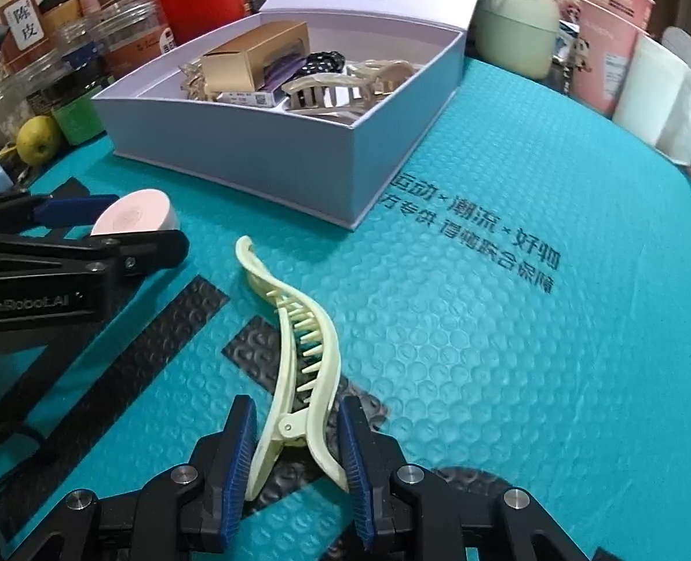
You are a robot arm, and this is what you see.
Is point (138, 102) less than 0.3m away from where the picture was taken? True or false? true
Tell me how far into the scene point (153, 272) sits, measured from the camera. approx. 0.167m
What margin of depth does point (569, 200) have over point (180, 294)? approx. 0.040m
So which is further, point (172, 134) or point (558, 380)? point (172, 134)
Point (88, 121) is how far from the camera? approx. 0.250m
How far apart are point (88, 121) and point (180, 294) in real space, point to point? approx. 0.245m
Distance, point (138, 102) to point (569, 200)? approx. 0.283m
